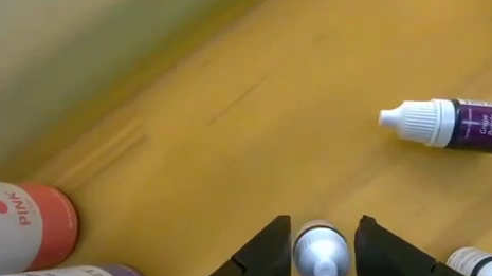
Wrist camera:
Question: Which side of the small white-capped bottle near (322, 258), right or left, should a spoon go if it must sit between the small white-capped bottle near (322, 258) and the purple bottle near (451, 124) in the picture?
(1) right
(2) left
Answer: (1)

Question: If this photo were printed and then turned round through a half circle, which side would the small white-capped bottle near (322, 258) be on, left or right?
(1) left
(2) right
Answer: (1)

